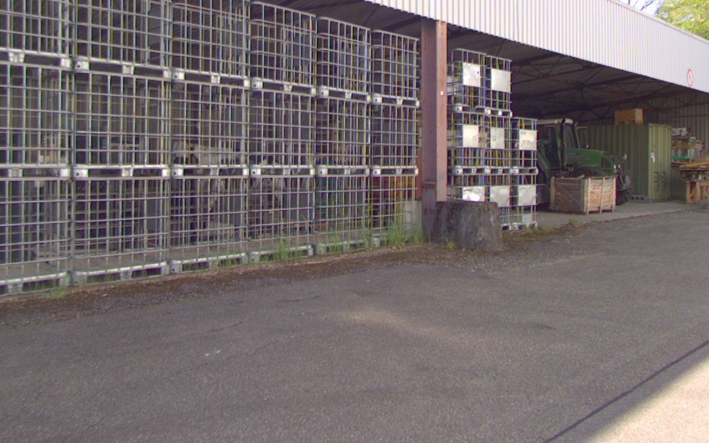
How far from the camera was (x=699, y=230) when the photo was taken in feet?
46.1

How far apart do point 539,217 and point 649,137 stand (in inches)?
414

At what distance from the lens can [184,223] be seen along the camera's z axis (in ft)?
24.5

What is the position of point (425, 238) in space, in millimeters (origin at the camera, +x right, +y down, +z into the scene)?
(1208, 270, 10991)

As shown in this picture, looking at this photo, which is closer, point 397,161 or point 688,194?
point 397,161

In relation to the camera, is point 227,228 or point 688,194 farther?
point 688,194

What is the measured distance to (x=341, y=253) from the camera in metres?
9.31

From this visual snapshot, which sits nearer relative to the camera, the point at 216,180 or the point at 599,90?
the point at 216,180

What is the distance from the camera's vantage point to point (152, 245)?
857 cm

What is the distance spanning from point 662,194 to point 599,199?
828cm

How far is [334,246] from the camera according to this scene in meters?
9.33

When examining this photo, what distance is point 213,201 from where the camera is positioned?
30.4 feet

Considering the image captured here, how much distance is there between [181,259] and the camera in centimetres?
745

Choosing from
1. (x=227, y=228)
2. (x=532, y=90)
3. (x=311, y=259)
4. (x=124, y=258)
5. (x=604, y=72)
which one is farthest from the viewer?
(x=532, y=90)

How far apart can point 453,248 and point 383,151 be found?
214 cm

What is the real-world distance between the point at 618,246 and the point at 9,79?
9883 millimetres

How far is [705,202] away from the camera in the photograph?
23549 millimetres

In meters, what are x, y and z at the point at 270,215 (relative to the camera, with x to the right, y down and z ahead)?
(-1.35, -0.10, 9.72)

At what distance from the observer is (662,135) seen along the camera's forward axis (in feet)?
80.8

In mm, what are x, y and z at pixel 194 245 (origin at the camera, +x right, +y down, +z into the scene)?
(-2282, 338, 8614)

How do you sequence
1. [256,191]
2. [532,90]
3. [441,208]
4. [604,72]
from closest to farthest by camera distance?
[256,191], [441,208], [604,72], [532,90]

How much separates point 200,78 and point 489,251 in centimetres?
525

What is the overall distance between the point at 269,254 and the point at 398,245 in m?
2.51
